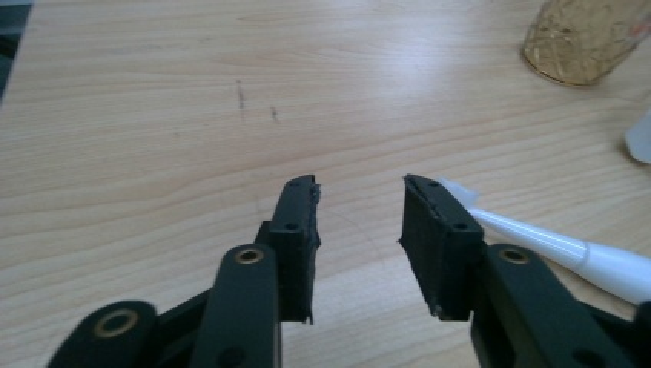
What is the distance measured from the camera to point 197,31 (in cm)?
27.1

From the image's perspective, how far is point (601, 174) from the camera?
8.58 inches

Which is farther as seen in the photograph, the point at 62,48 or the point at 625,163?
the point at 62,48

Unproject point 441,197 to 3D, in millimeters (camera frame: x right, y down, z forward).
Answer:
(31, 3, 88)

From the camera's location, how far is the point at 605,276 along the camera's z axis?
166mm

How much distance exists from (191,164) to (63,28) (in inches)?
7.06

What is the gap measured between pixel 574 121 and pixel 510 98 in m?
0.048

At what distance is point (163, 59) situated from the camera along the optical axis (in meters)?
0.250

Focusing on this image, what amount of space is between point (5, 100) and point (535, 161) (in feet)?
1.148

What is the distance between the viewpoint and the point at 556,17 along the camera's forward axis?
0.795 feet

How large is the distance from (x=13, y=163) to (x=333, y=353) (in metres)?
0.208

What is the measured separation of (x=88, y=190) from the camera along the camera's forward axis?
0.604 feet

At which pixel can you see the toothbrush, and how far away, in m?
[553, 246], 0.175 m

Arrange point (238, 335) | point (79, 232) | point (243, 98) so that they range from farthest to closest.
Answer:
point (243, 98), point (79, 232), point (238, 335)

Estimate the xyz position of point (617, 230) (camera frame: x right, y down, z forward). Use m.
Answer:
(0.172, 0.027, 0.194)

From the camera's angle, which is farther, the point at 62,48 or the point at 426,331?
the point at 62,48

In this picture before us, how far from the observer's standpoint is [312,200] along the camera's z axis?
0.095 m

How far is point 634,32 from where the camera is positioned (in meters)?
0.226
